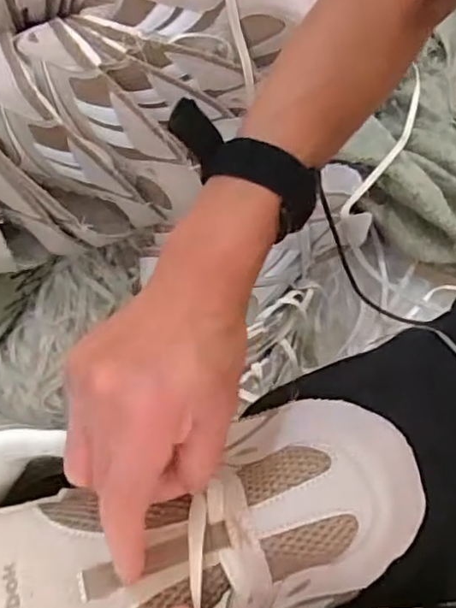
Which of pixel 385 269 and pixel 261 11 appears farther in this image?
pixel 385 269

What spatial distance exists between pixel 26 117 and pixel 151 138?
0.347ft

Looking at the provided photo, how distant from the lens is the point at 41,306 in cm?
65.6

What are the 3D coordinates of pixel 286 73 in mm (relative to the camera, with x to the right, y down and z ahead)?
(30, -119, 292)

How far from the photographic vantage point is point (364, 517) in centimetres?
27.7

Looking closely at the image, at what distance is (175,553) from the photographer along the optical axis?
0.275m

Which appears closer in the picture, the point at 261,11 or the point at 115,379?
the point at 115,379

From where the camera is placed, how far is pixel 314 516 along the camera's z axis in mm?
274

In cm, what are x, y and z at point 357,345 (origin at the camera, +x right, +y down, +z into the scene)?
(14.7, 4.2, 68.9)

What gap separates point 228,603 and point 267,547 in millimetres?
28

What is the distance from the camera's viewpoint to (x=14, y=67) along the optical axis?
46.7 centimetres

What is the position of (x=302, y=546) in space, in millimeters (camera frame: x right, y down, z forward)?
(33, 105, 279)

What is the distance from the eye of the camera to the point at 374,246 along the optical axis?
73.1cm

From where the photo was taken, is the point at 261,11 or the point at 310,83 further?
the point at 261,11

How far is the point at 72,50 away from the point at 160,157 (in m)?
0.117

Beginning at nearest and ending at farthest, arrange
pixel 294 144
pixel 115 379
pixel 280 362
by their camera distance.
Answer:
pixel 115 379, pixel 294 144, pixel 280 362

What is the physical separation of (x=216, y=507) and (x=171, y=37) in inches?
15.32

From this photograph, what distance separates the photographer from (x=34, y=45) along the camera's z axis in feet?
1.552

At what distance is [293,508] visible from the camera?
27.6 centimetres

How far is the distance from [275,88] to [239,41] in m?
0.249

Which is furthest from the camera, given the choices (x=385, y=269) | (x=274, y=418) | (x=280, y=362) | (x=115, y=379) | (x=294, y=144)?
(x=385, y=269)

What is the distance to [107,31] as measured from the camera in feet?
1.577

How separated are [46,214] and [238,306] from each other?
302 millimetres
